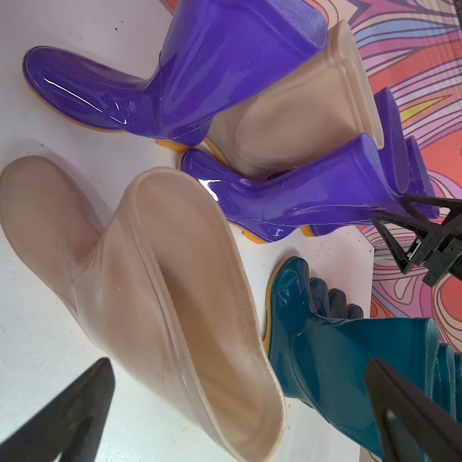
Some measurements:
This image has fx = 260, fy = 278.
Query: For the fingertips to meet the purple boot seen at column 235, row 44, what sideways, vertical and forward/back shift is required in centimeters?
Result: left 0.2; up 12.2; forward 22.8
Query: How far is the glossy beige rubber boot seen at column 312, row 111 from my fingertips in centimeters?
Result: 35.6
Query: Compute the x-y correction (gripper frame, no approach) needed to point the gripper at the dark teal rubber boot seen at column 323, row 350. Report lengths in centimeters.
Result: right 13.6; down 26.3
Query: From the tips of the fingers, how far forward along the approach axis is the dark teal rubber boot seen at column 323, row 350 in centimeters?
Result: 22.3
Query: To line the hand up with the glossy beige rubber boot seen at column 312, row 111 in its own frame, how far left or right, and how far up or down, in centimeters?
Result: right 10.6; up 6.0
